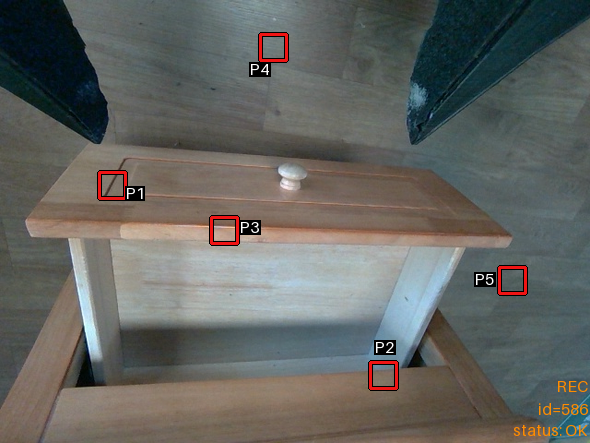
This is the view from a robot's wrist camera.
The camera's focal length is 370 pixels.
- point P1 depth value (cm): 28.3
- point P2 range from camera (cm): 37.0
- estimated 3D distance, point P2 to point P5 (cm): 78.8
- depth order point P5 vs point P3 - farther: point P5
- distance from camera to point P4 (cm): 57.7
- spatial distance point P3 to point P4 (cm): 42.4
